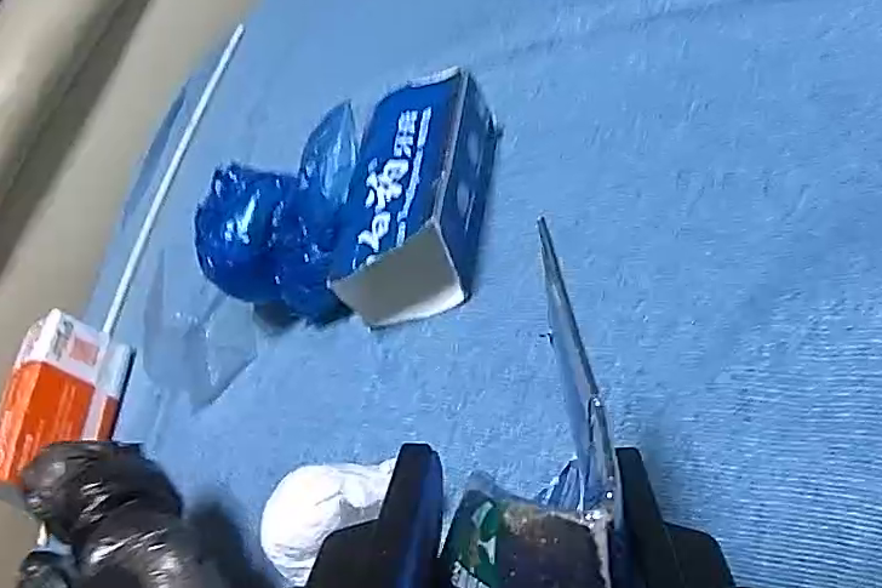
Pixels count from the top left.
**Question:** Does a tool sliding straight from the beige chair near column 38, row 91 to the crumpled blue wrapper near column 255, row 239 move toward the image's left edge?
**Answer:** no

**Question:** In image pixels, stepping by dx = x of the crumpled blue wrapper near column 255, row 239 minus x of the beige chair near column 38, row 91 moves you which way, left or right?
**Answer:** right

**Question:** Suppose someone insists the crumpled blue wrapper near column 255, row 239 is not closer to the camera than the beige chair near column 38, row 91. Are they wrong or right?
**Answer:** wrong

